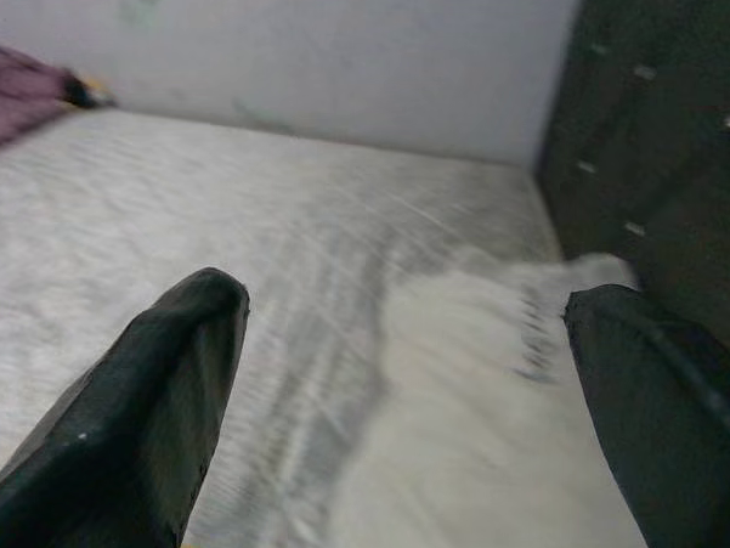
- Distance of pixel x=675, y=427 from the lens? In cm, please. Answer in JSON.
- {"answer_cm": 7.0}
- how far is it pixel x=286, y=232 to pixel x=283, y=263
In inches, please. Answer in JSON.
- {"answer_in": 4.3}
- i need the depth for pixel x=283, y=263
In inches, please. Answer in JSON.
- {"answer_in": 34.3}
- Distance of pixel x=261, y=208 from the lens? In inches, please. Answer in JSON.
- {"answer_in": 40.9}
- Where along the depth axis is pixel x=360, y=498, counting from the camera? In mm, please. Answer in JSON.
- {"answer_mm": 408}
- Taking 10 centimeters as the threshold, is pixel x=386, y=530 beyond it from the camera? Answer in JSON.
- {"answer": true}
